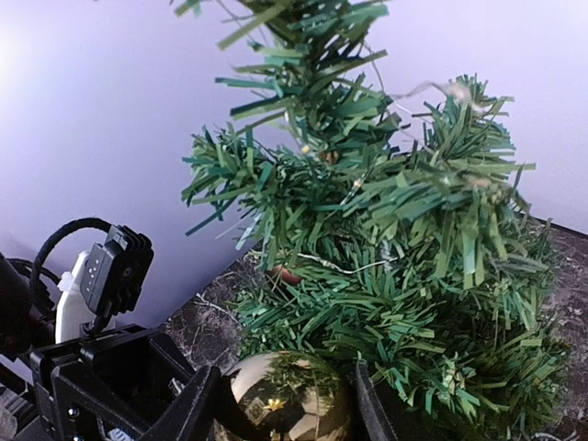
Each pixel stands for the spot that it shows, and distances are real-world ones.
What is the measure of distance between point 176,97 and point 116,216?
263 millimetres

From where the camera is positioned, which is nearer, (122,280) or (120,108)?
(122,280)

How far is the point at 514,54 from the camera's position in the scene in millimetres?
372

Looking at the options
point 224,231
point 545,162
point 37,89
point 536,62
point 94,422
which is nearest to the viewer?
point 94,422

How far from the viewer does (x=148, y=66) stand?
1.677 ft

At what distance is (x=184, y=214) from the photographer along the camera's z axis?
65.7cm

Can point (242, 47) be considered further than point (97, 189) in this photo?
Yes

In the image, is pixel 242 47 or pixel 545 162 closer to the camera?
pixel 545 162

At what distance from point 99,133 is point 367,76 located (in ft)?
1.875

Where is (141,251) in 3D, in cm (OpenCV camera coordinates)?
(-8.6, 1.8, 17.4)

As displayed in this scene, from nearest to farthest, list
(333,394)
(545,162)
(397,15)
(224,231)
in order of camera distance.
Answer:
(333,394), (545,162), (397,15), (224,231)

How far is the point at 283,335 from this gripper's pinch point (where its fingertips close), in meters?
0.037

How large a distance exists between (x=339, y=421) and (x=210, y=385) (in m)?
0.036

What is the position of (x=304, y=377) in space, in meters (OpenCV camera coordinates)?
(0.005, 0.041, 0.076)

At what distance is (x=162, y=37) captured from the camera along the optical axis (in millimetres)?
508

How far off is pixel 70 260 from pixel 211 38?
0.533m

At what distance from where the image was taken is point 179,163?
2.025ft

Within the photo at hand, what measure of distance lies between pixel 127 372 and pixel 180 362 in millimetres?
39

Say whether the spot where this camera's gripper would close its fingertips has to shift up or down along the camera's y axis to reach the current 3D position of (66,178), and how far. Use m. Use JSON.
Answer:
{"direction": "up", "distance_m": 0.129}

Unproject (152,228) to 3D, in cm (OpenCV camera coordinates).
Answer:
(-27.7, 1.5, 61.8)

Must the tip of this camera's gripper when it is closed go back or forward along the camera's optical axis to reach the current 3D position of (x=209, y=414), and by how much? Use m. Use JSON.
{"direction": "back", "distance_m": 0.027}

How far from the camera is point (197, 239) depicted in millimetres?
696

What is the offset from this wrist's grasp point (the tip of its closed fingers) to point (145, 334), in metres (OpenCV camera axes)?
(-0.102, 0.030, 0.109)

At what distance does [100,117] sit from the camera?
1.590 feet

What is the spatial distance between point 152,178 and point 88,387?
519mm

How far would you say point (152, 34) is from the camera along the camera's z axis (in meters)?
0.494

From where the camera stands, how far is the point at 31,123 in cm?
40.3
